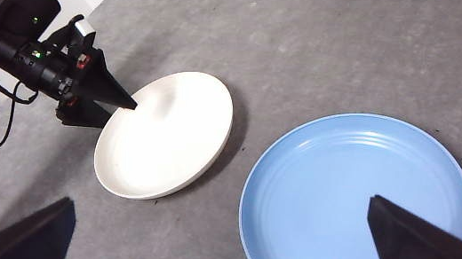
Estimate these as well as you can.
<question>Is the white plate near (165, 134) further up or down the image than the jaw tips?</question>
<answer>up</answer>
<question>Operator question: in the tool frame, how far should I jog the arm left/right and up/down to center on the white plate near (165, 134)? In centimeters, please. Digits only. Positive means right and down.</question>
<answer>-7.5, 14.9</answer>
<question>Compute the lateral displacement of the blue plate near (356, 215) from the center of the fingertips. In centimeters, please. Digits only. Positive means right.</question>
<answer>12.3</answer>
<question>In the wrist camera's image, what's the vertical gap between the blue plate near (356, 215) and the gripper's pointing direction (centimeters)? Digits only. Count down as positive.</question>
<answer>14.9</answer>
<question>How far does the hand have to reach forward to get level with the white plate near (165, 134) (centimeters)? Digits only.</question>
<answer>38.8</answer>
